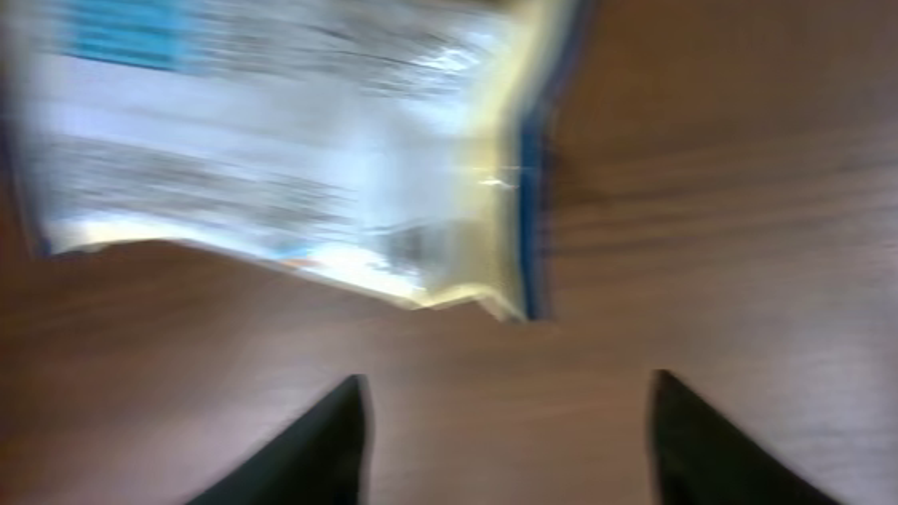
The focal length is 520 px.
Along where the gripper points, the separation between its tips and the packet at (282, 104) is 4.4 in.
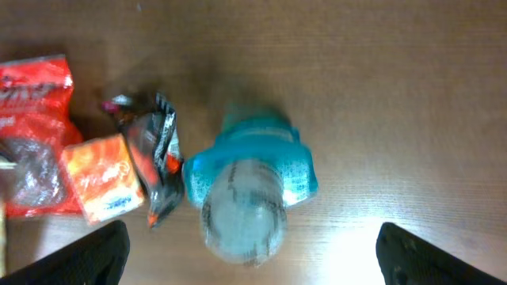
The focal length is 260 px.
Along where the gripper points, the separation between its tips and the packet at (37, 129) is 5.7 in.
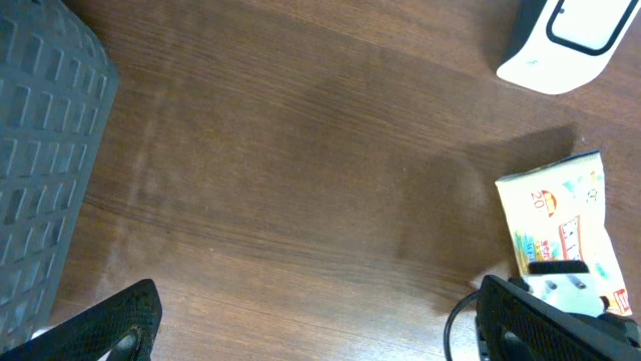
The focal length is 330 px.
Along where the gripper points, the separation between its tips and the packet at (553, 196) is 9.1 in.
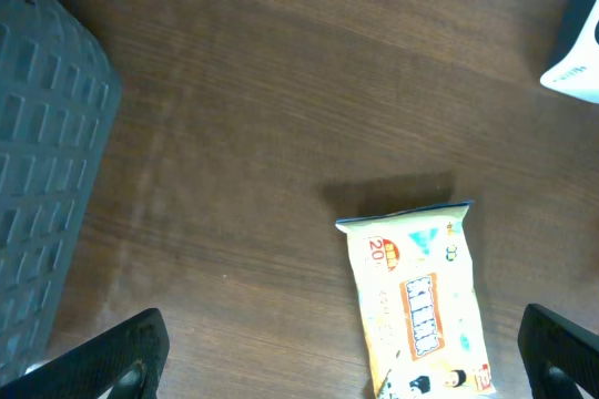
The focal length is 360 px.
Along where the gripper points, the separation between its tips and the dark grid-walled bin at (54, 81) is 7.1 in.
